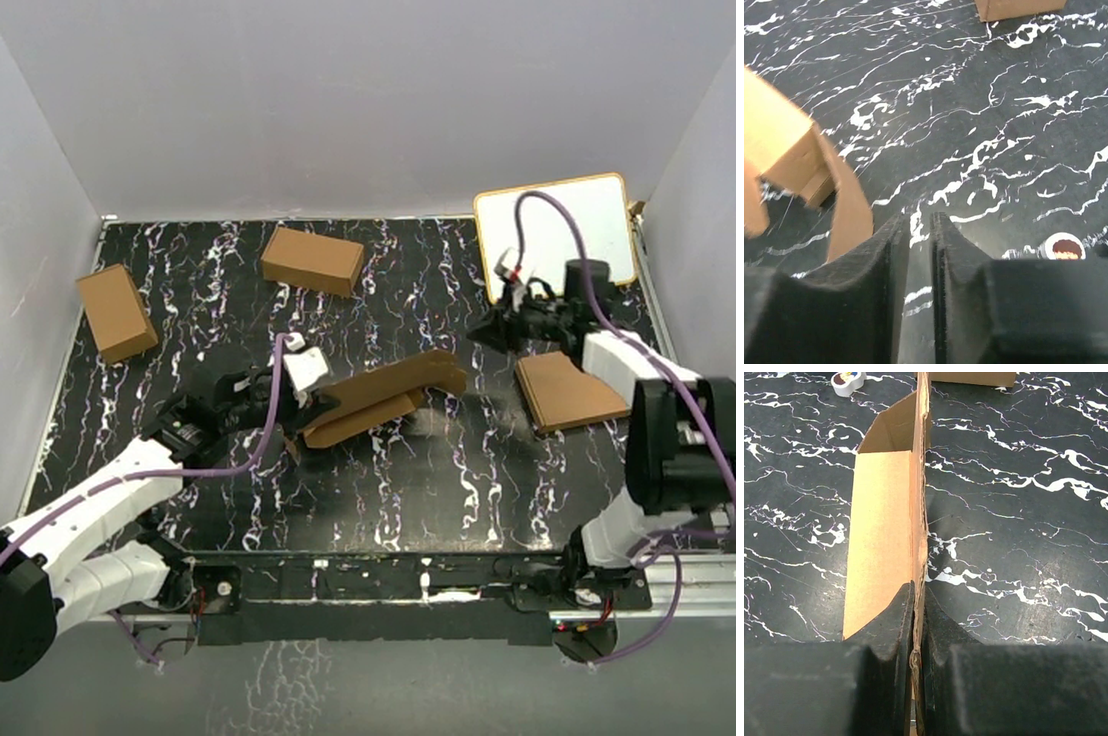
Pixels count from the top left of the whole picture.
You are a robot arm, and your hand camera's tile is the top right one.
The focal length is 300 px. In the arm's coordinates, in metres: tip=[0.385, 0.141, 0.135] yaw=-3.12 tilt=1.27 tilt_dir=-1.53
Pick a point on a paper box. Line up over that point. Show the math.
Paper box: pixel (751, 136)
Spot straight below the gripper: (930, 255)
Gap right in the picture ≈ -0.117 m
Gap up in the picture ≈ 0.068 m
Picture right, in the arm's axes = (cos(yaw), sin(yaw)) = (cos(-3.12), sin(-3.12)) = (-1.000, -0.022)
Picture up, in the arm's axes = (-sin(yaw), cos(yaw)) = (0.022, -1.000)
Move = gap right · picture right + gap up · picture up = -0.117 · (-1.000, -0.022) + 0.068 · (0.022, -1.000) = (0.118, -0.065) m
Goal = tip + move = (0.385, 0.141) + (0.118, -0.065) = (0.503, 0.076) m
Length of the move = √(0.118² + (-0.065)²) = 0.135 m
Lined up before the move (within 0.02 m)? 0.135 ≥ 0.02, so no
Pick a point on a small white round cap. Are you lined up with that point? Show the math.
Small white round cap: pixel (1062, 246)
Spot straight below the gripper: (930, 255)
Gap right in the picture ≈ 0.107 m
Gap up in the picture ≈ 0.003 m
Picture right, in the arm's axes = (cos(yaw), sin(yaw)) = (cos(-3.12), sin(-3.12)) = (-1.000, -0.022)
Picture up, in the arm's axes = (-sin(yaw), cos(yaw)) = (0.022, -1.000)
Move = gap right · picture right + gap up · picture up = 0.107 · (-1.000, -0.022) + 0.003 · (0.022, -1.000) = (-0.107, -0.005) m
Goal = tip + move = (0.385, 0.141) + (-0.107, -0.005) = (0.278, 0.136) m
Length of the move = √((-0.107)² + (-0.005)²) = 0.107 m
Lined up (within 0.02 m)? 0.107 ≥ 0.02, so no
